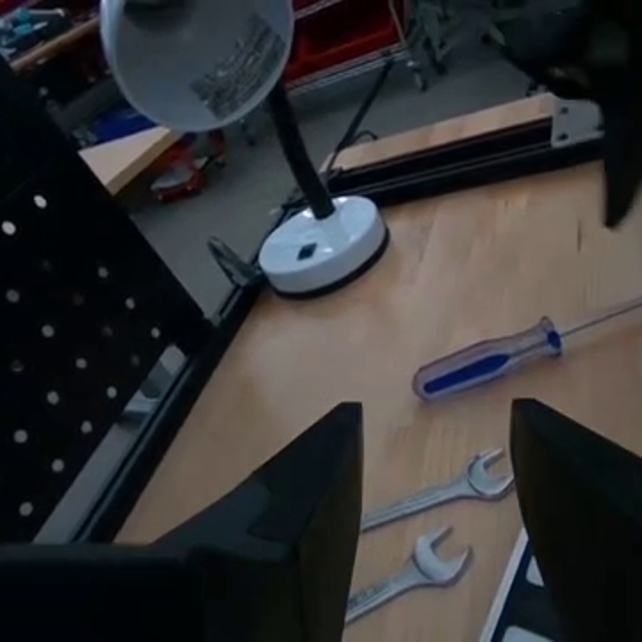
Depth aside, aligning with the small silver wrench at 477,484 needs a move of 4.2 cm to the right and 13.4 cm down.
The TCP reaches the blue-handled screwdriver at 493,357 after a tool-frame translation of 5.9 cm to the right, 8.6 cm down and 23.6 cm forward.
